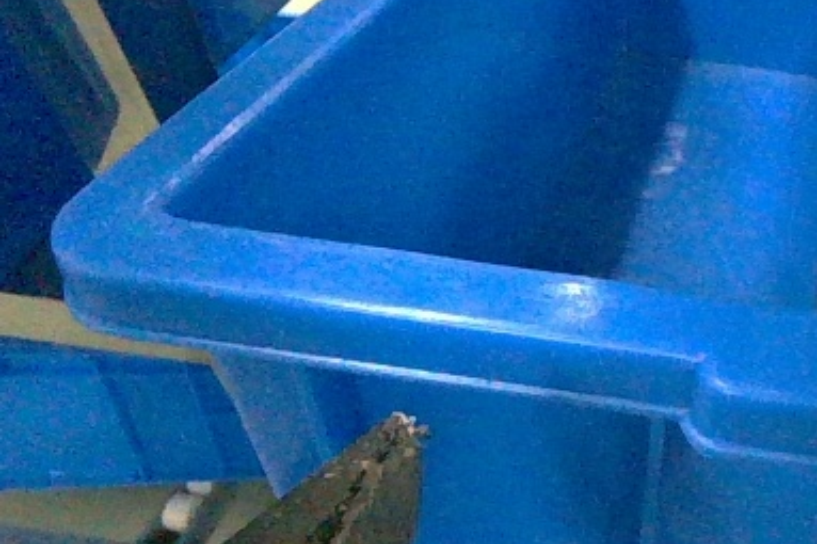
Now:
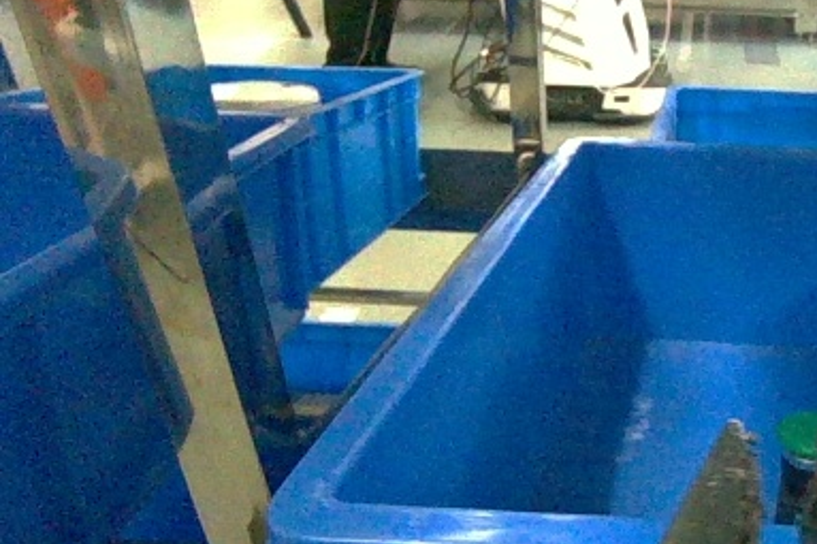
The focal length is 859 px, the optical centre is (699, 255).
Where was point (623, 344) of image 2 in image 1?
[659, 63]
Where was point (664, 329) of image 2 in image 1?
[711, 47]
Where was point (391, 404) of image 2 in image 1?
[281, 83]
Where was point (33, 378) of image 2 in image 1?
out of view
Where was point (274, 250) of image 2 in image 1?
out of view
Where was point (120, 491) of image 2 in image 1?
[40, 181]
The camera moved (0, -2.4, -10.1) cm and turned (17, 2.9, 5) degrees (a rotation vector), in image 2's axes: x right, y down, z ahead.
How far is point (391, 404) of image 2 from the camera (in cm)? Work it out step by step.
Match in image 1: (281, 83)
Lens distortion: small
With the camera's turn undone = (281, 83) rotated by (-17, -2.9, -5) degrees = (227, 379)
Shift in x = 227 - 391 = -164 px
Pixels from centre = 227 - 699 = -472 px
Depth = (focal length * move right - pixels from centre * move ahead) / shift = (859 * 0 - (-472) * (-10.1)) / (-164) = (0 - 4767.2) / (-164) = -4767.2 / (-164) = 29.1 cm
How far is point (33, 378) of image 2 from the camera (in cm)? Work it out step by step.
Match in image 1: out of view, so can't triangulate
Depth by eye ~ 38.0 cm
